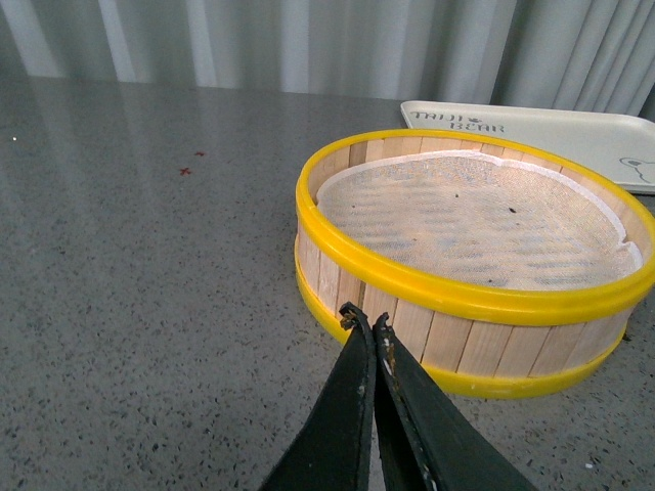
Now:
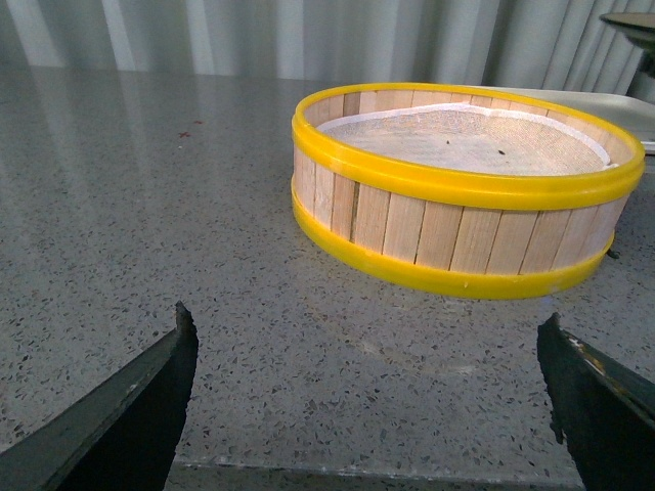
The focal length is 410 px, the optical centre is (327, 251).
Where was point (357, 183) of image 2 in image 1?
[363, 282]
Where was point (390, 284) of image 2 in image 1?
hidden
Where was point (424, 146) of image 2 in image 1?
[432, 202]
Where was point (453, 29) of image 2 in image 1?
[463, 44]
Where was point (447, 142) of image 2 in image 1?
[456, 195]
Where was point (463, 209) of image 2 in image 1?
[472, 322]
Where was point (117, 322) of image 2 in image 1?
[115, 432]
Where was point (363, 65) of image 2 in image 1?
[370, 79]
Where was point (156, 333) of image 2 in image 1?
[155, 447]
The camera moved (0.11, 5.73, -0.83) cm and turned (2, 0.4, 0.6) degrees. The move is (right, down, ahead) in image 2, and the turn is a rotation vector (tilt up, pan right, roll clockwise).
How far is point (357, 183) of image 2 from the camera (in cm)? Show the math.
Match in image 1: (363, 282)
Lens distortion: small
With the camera's turn undone = (363, 282) rotated by (-2, -0.4, -0.6) degrees = (361, 296)
Disparity in y = 296 - 183 = 113 px
Pixels from centre = 296 - 251 = 45 px
Depth = (focal length * move down - pixels from centre * move ahead) / disparity = (410 * 5.73 - 45 * (-0.83)) / 113 = (2349.3 - (-37.35)) / 113 = 2386.65 / 113 = 21.1 cm
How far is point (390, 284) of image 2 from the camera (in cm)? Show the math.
Match in image 1: hidden, so can't triangulate
Depth ≈ 22.4 cm
